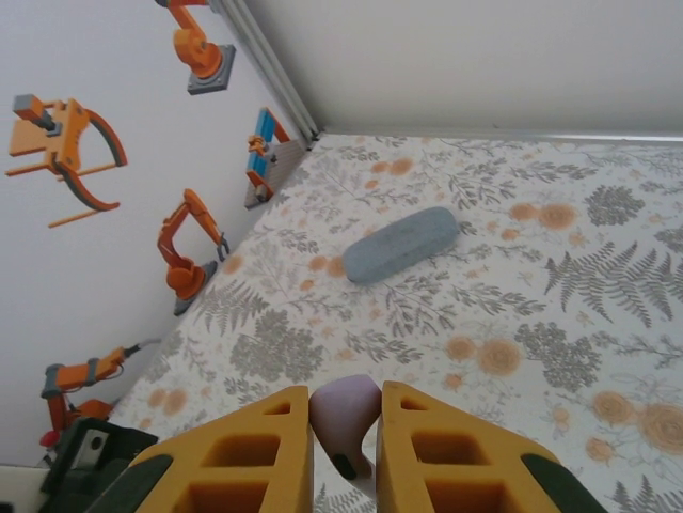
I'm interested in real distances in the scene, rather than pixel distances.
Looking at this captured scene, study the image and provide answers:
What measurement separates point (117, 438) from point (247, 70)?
2.381 ft

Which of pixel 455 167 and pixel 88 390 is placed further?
pixel 88 390

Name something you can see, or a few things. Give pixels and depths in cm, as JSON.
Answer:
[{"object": "blue-grey case", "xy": [400, 244], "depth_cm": 54.6}]

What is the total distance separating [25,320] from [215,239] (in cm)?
32.4

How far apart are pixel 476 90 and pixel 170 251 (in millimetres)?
583

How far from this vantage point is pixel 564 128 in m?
0.614

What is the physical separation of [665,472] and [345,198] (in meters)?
0.527

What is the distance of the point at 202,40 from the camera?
71.1cm

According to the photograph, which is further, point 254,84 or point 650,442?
point 254,84

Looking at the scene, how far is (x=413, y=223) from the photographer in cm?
55.6

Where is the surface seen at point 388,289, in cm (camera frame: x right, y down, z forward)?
(6.1, 4.4, 55.5)

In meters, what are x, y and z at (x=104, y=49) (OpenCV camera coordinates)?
(-0.346, -0.298, 0.604)

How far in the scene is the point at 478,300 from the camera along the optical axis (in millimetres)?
489

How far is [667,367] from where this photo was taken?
0.370 meters

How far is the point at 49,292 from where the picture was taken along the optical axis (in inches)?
24.20

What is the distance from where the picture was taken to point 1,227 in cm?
55.8

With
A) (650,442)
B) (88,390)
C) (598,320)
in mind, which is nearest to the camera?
(650,442)

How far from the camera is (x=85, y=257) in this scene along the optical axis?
0.643 meters
